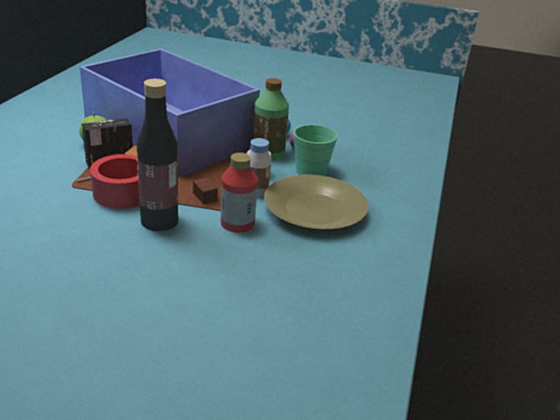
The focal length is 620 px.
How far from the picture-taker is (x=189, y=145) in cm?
109.1

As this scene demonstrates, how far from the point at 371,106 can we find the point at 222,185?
637 millimetres

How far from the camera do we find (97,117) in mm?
1165

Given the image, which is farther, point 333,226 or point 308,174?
point 308,174

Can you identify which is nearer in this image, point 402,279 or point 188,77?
point 402,279

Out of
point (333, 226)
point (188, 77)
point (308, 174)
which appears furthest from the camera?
point (188, 77)

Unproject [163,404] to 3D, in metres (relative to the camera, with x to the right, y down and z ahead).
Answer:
(-0.128, 0.214, 0.677)

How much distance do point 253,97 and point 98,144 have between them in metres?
0.298

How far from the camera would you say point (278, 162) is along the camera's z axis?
3.889ft

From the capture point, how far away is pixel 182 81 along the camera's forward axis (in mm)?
1313

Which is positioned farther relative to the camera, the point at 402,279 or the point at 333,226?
the point at 333,226

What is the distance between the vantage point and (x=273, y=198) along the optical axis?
104.2 cm

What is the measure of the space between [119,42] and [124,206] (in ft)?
2.932

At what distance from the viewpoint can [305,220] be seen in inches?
39.80

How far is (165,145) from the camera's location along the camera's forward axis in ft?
2.920

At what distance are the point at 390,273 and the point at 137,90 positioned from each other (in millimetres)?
717

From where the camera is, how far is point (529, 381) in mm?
1982

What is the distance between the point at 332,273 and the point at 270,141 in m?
0.355

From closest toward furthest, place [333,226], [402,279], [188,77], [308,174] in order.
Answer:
[402,279], [333,226], [308,174], [188,77]

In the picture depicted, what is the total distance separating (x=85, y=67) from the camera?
120.1cm

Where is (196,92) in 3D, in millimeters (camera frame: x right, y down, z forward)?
(-176, -246, 1296)

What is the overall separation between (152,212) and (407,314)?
406 mm

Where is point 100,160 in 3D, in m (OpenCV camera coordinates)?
(-0.302, -0.084, 1.036)
